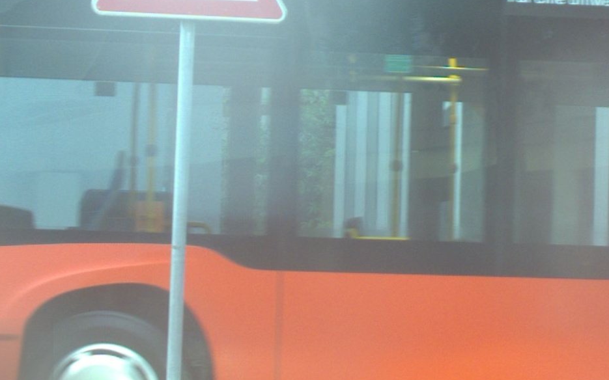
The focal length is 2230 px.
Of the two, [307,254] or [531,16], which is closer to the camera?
[531,16]

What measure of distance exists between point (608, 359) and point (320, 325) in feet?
5.08

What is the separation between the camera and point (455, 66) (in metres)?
11.7

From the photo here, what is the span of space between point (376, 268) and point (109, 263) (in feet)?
7.75

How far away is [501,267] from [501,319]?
11.0 inches

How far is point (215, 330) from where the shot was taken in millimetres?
11798

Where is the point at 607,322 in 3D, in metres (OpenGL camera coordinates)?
(1.61, -0.70, -11.78)

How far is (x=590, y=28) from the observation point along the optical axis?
1183cm

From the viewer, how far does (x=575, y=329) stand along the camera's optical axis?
11.8 metres

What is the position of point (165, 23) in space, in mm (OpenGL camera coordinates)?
(-599, 715, -9663)

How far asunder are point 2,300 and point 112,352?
625 millimetres

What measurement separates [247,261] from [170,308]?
63 cm

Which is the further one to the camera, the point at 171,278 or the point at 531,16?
the point at 171,278

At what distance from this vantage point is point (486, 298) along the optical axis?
38.5 ft

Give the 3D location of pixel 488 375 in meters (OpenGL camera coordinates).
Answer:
(0.97, -0.97, -11.72)

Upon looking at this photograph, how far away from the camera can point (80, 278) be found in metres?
11.4

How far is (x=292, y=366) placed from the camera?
11.6m

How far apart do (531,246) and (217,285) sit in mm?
1671

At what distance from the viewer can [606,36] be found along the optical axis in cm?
1184

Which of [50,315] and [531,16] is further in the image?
[50,315]

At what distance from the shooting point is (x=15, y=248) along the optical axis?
37.7 feet
